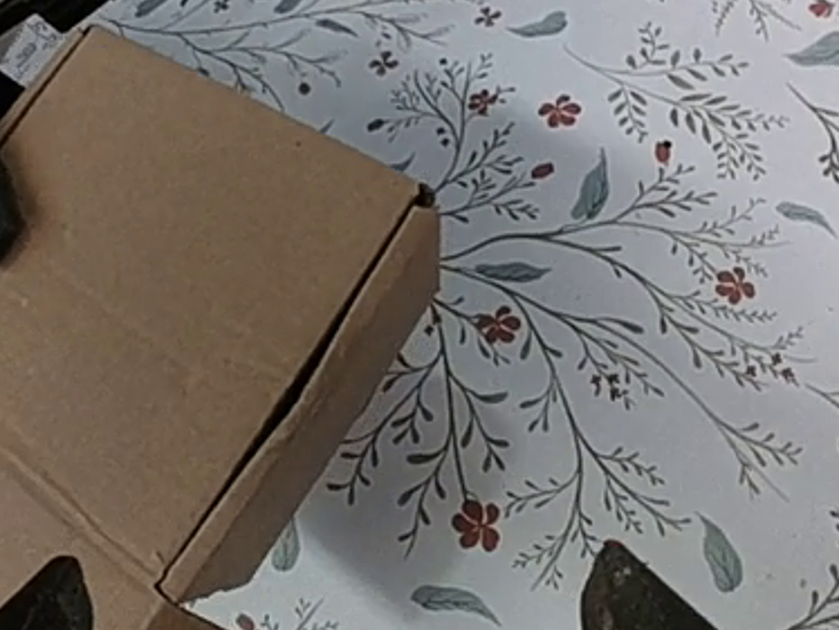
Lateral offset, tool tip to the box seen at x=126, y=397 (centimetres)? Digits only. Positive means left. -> 4.2
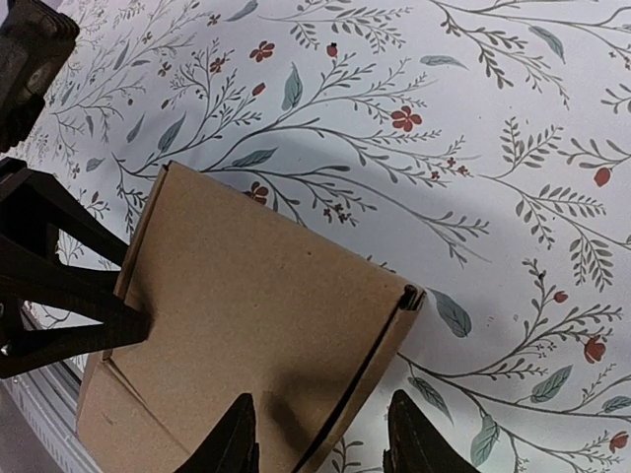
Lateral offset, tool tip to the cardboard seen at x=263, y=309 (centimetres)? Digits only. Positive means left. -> 1.8
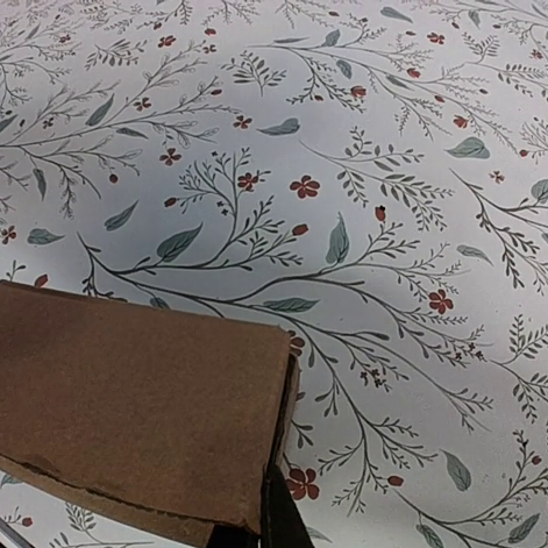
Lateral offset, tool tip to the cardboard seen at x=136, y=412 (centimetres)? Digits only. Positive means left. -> 2.6
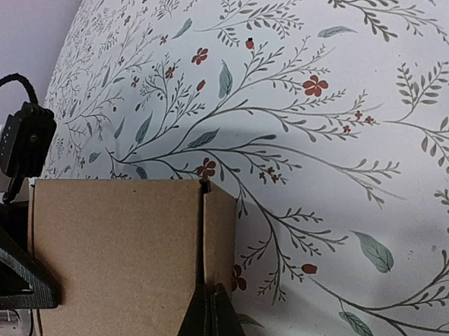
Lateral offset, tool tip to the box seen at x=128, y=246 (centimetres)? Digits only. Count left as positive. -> 3.8
